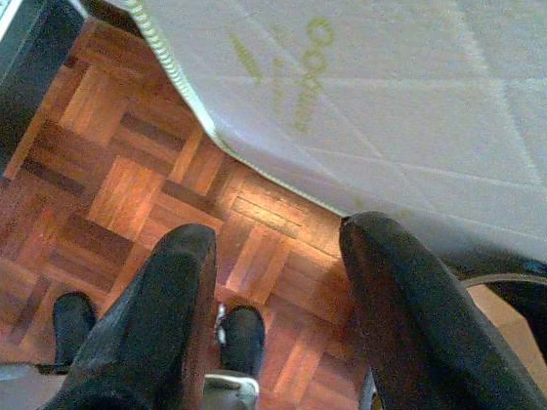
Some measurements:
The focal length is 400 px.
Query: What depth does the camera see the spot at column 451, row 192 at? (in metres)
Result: The camera is 0.254 metres from the spot at column 451, row 192.
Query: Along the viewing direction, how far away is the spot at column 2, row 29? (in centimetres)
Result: Somewhere near 61.3 centimetres.
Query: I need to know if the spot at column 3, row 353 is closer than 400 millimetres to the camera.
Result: nope
